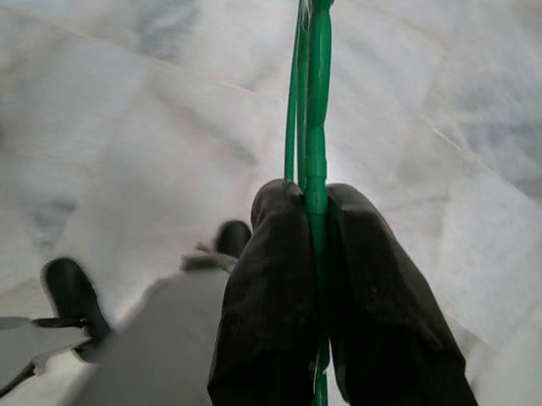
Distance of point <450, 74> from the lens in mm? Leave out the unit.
659

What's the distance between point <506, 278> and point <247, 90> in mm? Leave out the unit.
637

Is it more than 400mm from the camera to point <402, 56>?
yes

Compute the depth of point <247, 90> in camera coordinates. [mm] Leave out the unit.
622

